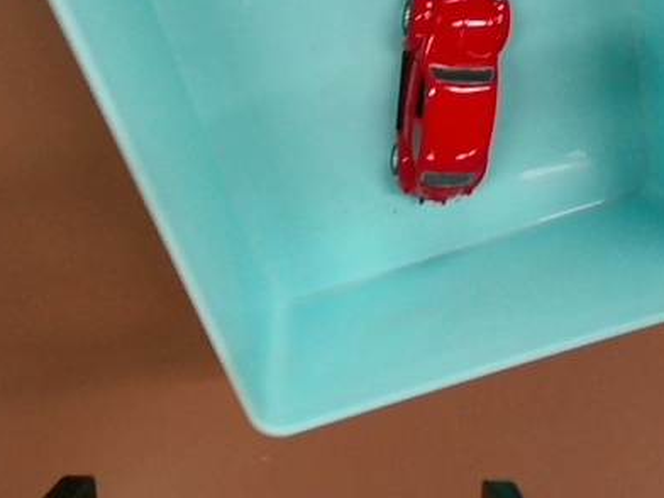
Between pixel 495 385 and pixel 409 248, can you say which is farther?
pixel 495 385

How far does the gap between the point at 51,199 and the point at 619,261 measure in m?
0.289

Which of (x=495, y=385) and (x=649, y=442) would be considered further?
(x=649, y=442)

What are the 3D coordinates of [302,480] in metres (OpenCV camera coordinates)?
(-0.020, 0.155, 0.438)

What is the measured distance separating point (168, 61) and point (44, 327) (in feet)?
0.571

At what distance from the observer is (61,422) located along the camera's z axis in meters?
0.403

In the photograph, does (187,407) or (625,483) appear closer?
(187,407)

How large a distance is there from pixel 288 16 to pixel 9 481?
34.0 centimetres

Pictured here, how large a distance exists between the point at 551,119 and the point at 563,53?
0.034m

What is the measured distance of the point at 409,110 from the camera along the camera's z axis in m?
0.315

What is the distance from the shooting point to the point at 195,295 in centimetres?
25.9

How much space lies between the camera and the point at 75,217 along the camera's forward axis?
0.348 m

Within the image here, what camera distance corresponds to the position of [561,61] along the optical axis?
331 millimetres

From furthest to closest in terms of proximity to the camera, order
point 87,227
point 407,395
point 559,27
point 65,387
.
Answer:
1. point 65,387
2. point 87,227
3. point 559,27
4. point 407,395

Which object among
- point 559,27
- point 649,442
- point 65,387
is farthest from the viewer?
point 649,442

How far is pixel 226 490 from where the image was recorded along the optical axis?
43.7 cm

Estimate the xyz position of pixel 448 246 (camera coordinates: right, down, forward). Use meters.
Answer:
(0.065, -0.001, 0.370)

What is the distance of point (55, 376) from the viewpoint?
38.9cm

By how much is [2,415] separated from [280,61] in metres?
0.273

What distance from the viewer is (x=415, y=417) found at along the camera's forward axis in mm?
422

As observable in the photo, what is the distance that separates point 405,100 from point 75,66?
6.30 inches

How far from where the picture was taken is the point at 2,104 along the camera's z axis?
0.320m

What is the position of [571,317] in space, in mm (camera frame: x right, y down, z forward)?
(107, 31, 292)
